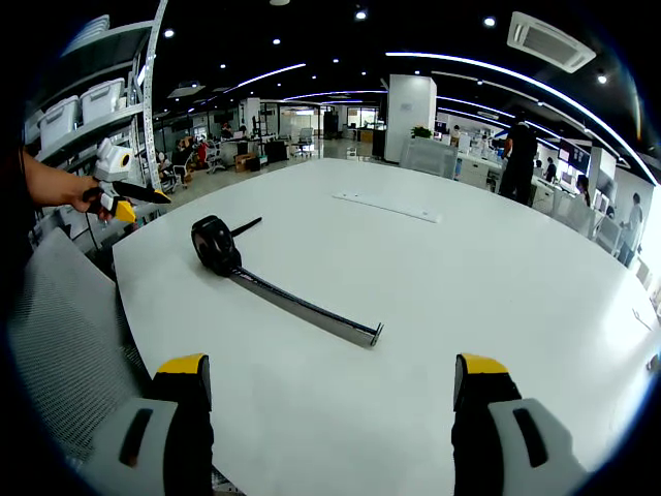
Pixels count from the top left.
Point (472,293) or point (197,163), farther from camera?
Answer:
point (197,163)
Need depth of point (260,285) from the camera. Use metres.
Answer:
0.294
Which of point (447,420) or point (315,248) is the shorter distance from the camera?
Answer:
point (447,420)
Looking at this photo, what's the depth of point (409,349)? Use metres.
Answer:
0.215
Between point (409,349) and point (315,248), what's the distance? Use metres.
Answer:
0.234
